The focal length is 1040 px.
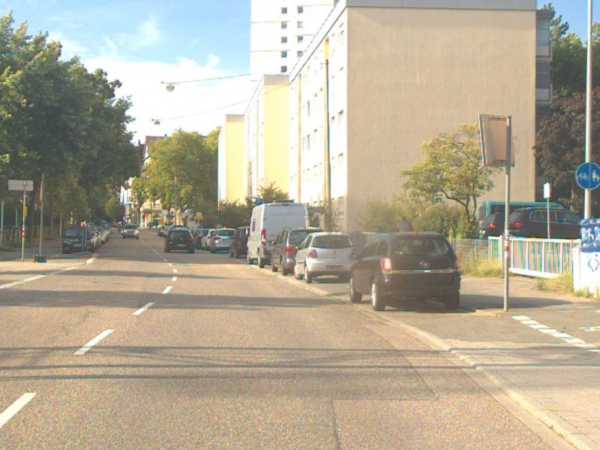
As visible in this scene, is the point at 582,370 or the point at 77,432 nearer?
the point at 77,432

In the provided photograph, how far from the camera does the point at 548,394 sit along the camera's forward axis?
9.26 metres

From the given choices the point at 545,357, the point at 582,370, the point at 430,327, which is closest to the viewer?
the point at 582,370

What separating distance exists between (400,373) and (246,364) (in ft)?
5.58

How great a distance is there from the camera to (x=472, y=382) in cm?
1031

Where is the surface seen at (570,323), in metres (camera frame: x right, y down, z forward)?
(4.27, 1.49, 16.62)

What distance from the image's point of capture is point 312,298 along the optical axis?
951 inches

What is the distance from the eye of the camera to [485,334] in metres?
15.4

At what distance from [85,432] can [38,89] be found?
40.6 meters

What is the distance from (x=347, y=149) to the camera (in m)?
67.0

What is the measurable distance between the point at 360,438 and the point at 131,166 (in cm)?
6730

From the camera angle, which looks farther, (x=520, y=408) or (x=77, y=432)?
(x=520, y=408)

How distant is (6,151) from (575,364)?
37259 millimetres

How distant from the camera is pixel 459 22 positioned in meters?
67.7

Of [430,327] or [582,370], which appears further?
[430,327]

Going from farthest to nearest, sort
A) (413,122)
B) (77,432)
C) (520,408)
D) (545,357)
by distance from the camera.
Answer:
(413,122) > (545,357) > (520,408) > (77,432)

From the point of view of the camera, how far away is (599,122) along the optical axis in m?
63.8

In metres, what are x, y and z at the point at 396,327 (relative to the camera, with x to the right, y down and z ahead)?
(1.57, 1.59, 17.05)

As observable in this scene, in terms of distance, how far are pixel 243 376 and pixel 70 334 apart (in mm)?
4867

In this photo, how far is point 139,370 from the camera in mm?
10804

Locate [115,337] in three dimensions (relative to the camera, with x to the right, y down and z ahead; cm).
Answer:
(-252, 147, 1408)

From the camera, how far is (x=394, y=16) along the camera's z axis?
67.2 metres

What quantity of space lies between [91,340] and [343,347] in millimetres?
3346
